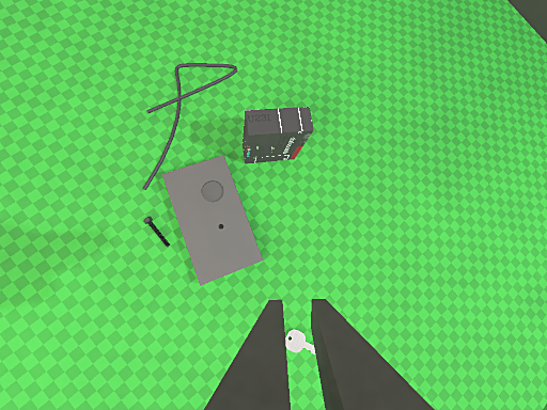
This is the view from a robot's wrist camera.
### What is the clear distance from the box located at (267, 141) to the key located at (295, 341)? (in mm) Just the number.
195

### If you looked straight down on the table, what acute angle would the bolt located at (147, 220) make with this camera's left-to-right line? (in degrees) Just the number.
50

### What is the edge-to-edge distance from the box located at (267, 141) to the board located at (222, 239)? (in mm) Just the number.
21

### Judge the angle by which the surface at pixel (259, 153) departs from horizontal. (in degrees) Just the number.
90

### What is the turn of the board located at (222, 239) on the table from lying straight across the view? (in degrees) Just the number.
69

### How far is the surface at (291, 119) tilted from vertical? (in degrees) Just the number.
90

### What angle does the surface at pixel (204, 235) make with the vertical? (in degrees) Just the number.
90

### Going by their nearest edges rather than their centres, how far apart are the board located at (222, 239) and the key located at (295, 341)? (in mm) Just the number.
83

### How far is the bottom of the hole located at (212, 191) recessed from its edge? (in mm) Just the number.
4

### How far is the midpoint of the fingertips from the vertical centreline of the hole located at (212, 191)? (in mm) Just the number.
103

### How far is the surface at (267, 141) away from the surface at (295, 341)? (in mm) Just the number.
216

